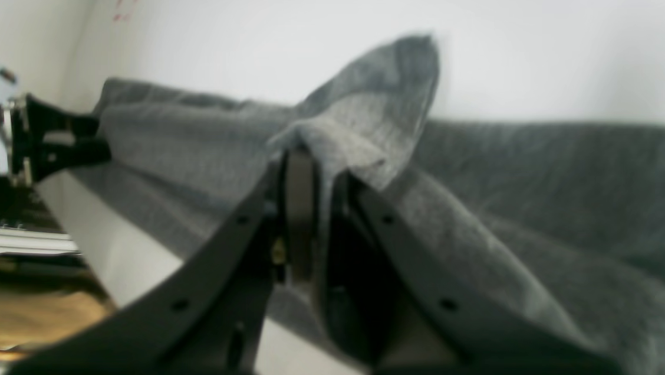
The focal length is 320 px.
- the spot at (579, 26) distance from viewpoint: 16.7 centimeters
- the spot at (301, 99) distance from viewpoint: 24.2 centimeters
- the spot at (365, 202) distance from viewpoint: 9.1 centimeters
- the spot at (601, 58) distance from viewpoint: 16.0 centimeters
- the spot at (607, 55) distance from viewpoint: 15.9 centimeters
- the spot at (491, 188) distance from viewpoint: 16.2 centimeters
- depth at the spot at (458, 15): 19.8 centimeters
